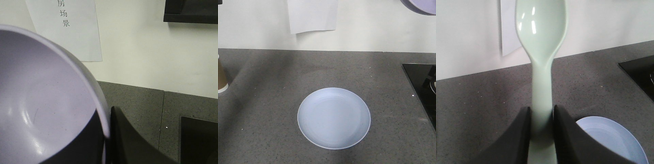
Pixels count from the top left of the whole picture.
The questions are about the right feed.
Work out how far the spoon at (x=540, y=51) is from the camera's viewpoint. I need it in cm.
The estimated depth of the spoon at (x=540, y=51) from the camera is 12.4 centimeters.
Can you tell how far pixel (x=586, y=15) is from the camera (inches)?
In camera coordinates, pixel (x=586, y=15) has a depth of 23.7 inches.
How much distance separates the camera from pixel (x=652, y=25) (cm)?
In camera coordinates, pixel (x=652, y=25) has a depth of 78.5 centimeters.
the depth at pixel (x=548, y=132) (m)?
From the lens, pixel (x=548, y=132) is about 0.093 meters away.
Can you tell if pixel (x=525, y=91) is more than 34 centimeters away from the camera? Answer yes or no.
Yes.
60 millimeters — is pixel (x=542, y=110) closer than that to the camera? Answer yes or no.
No.
